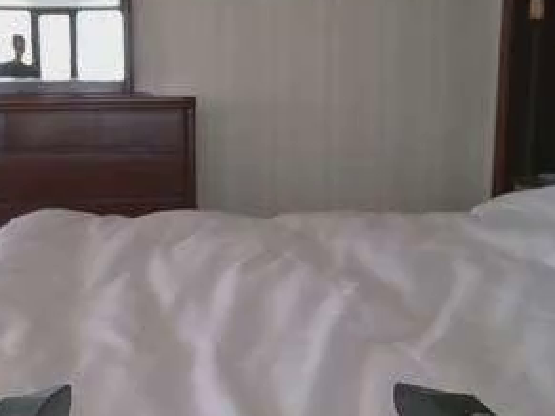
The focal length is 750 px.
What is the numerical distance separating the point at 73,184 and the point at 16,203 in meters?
0.242

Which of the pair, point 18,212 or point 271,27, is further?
point 271,27

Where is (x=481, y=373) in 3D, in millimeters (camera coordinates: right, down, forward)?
(175, 144, 672)

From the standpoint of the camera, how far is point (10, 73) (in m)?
3.297

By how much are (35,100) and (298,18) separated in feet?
4.436

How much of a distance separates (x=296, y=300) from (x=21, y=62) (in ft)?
9.173

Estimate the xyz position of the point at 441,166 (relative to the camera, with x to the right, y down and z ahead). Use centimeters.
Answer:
(81.2, -20.3, 389.8)

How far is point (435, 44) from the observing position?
3.807m

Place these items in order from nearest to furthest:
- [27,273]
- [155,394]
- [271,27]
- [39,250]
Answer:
[155,394] → [27,273] → [39,250] → [271,27]

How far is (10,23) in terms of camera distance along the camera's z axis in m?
3.269

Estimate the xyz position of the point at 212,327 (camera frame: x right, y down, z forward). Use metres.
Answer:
(-0.069, 0.126, 0.790)

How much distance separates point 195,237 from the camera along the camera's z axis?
125.8 cm

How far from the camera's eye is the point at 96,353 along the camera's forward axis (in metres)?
0.678

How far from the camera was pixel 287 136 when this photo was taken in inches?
145.27

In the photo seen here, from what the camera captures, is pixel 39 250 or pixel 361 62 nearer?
pixel 39 250

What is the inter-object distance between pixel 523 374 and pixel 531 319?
0.601 feet

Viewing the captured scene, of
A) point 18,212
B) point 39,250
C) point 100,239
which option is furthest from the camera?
point 18,212

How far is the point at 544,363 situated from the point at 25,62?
10.014 feet

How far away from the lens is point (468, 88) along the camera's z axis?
387.8cm

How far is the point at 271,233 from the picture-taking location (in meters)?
1.332

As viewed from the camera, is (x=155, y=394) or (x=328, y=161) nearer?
(x=155, y=394)

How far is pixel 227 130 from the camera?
361.9 cm

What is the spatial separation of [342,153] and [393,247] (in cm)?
257.8
